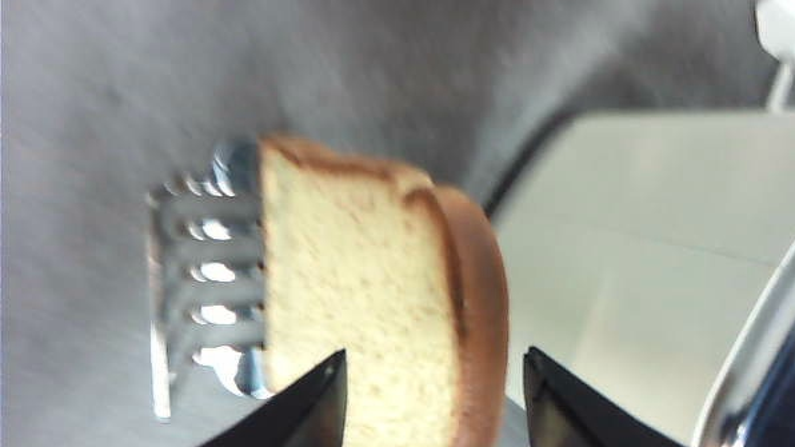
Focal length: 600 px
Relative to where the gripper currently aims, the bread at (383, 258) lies 1.5 centimeters to the left and 0.8 centimeters up.
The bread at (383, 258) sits 17.3 centimeters from the camera.
